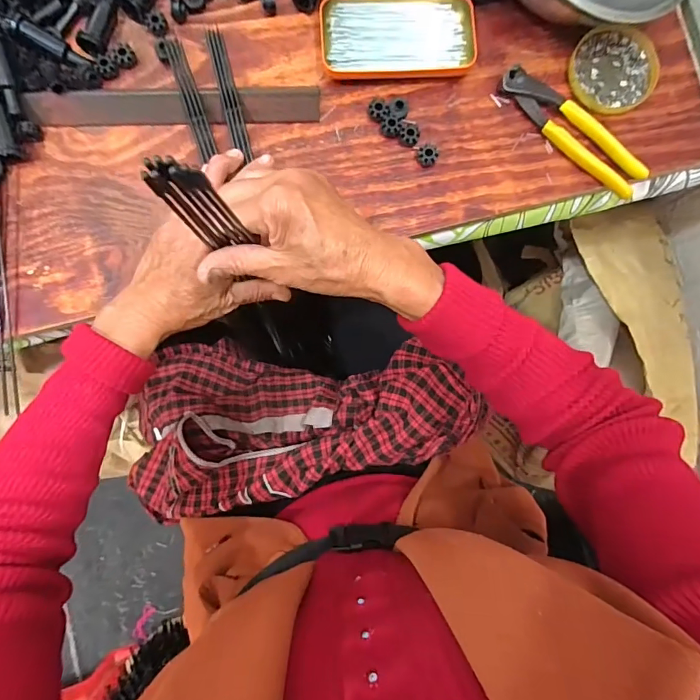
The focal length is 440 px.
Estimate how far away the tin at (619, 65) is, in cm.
43.3
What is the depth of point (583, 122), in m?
0.416
